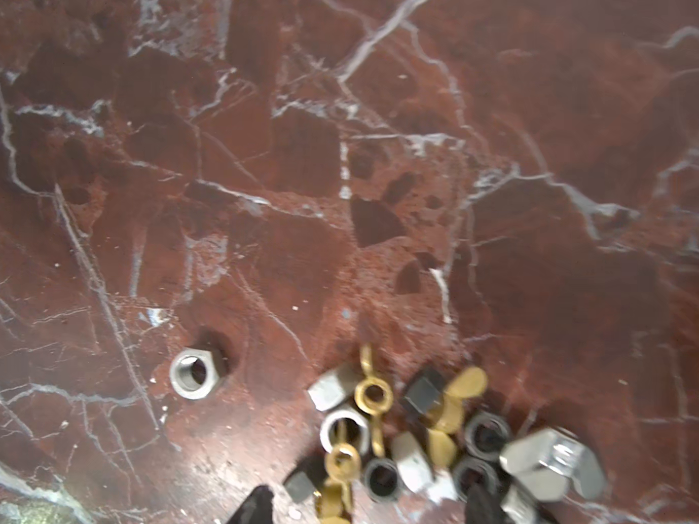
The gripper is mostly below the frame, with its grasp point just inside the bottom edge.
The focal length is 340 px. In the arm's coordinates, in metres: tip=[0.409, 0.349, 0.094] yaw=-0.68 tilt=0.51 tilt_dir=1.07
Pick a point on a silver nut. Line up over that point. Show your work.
Silver nut: at (196, 372)
Going straight down, the gripper lands at: (384, 428)
Offset right in the image ~ -0.102 m
Offset up in the image ~ 0.019 m
Image right, in the arm's axes = (cos(yaw), sin(yaw)) = (cos(-0.68), sin(-0.68)) = (0.778, -0.629)
Image up, in the arm's axes = (-sin(yaw), cos(yaw)) = (0.629, 0.778)
Move = offset right * image right + offset up * image up = -0.102 * (0.778, -0.629) + 0.019 * (0.629, 0.778) = (-0.067, 0.079) m
Target = tip + move = (0.409, 0.349) + (-0.067, 0.079) = (0.342, 0.428) m
Length of the move = sqrt((-0.067)**2 + 0.079**2) = 0.104 m
Lined up before moving (within 0.02 m)? 0.104 >= 0.02, so no
